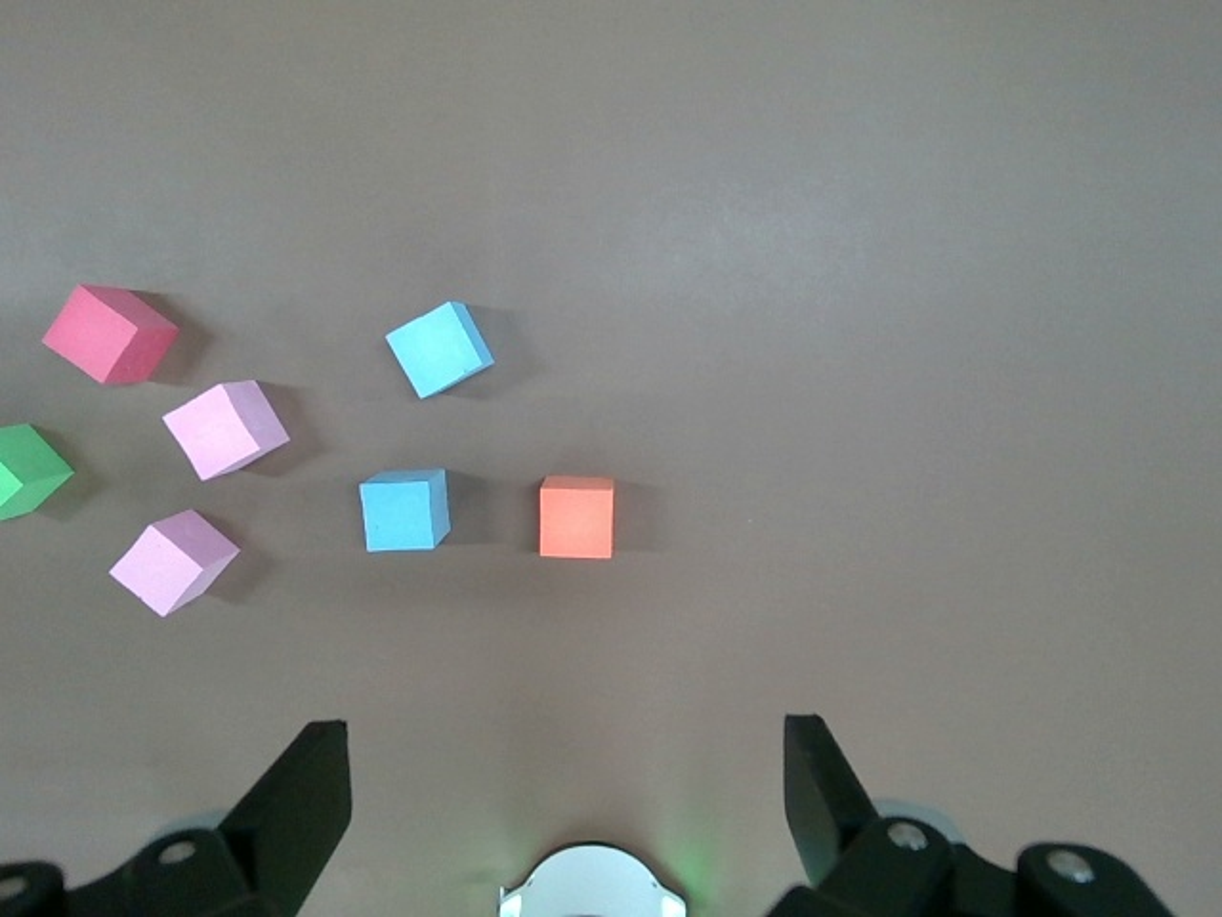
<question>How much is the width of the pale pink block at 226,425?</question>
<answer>77 millimeters</answer>
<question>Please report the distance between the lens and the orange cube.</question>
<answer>623 millimeters</answer>
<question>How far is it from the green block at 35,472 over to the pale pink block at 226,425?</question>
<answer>186 millimeters</answer>
